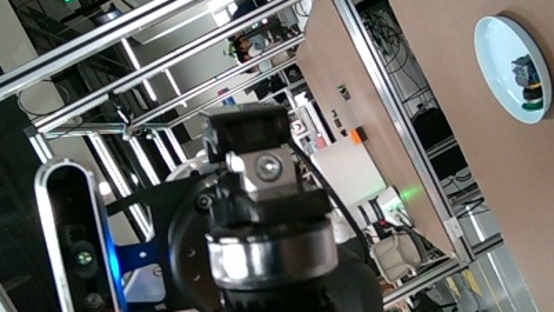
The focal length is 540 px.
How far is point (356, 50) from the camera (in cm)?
194.2
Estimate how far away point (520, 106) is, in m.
0.849
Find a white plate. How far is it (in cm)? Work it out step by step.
Location: (502, 39)
Edges: (488, 16), (539, 119)
Size in the image = sqrt((539 - 488)**2 + (119 - 16)**2) = 115 px
Physical size ~ 17.4 cm
Depth = focal length * physical size / size in the image = 540 * 17.4 / 115 = 81.7 cm
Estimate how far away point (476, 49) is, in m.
0.956
